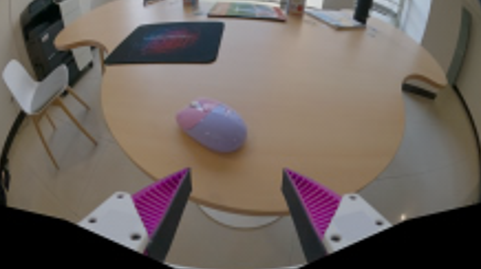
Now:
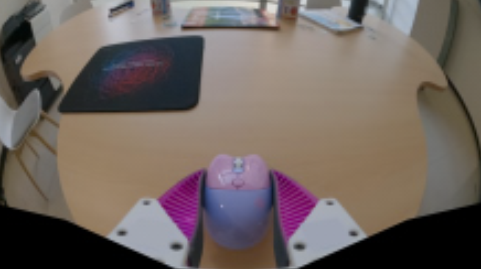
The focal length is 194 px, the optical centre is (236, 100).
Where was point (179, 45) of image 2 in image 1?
[205, 26]
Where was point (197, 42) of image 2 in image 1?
[218, 25]
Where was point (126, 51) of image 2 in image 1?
[163, 28]
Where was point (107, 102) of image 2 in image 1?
[148, 57]
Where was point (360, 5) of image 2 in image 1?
[365, 7]
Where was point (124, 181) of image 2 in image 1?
[157, 98]
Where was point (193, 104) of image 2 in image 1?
[212, 59]
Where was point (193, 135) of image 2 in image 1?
[209, 76]
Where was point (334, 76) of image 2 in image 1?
[322, 54]
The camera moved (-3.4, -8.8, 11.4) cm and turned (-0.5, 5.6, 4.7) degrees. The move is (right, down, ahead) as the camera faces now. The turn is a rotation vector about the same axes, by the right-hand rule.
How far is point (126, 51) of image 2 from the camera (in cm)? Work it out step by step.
In image 1: (163, 28)
Lens distortion: too large to triangulate
Estimated depth: about 39.7 cm
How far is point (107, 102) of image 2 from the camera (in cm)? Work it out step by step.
In image 1: (148, 57)
Lens distortion: too large to triangulate
Estimated depth: about 27.2 cm
